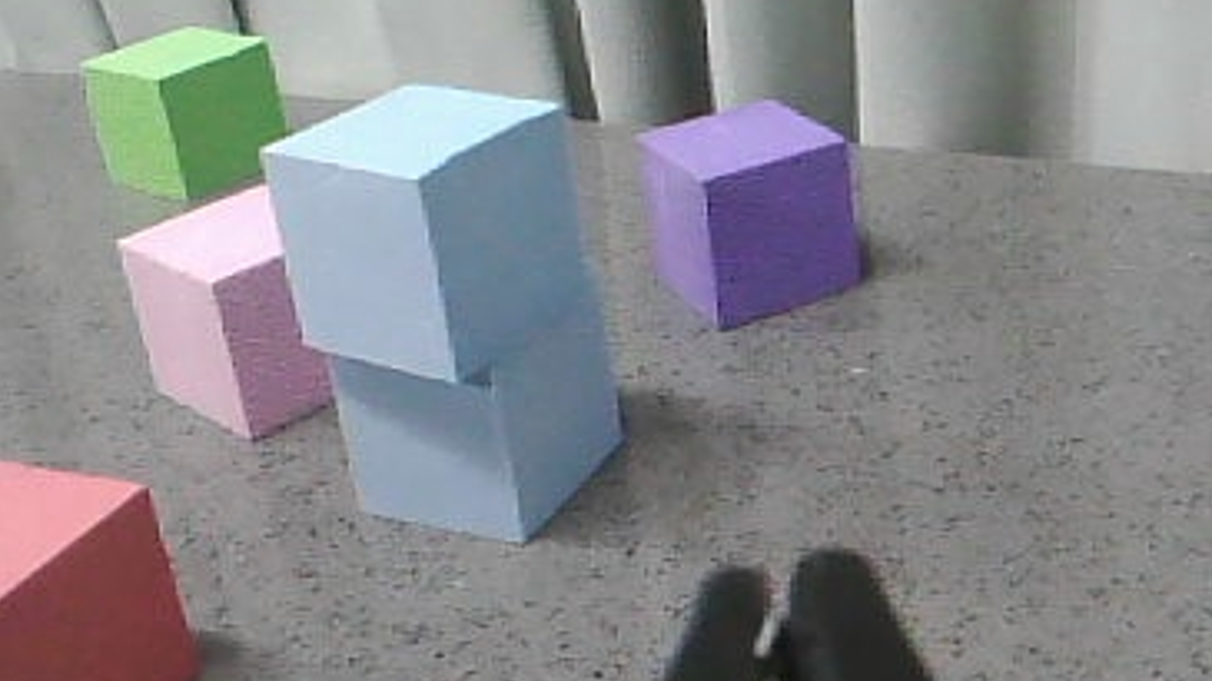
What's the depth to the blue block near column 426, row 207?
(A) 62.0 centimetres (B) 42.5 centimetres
B
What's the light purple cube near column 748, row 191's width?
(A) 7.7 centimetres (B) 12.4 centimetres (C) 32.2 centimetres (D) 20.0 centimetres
A
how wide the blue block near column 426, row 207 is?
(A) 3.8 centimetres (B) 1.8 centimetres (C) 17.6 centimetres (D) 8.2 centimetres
D
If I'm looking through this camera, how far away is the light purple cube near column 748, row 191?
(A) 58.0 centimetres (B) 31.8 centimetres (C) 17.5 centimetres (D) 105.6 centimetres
A
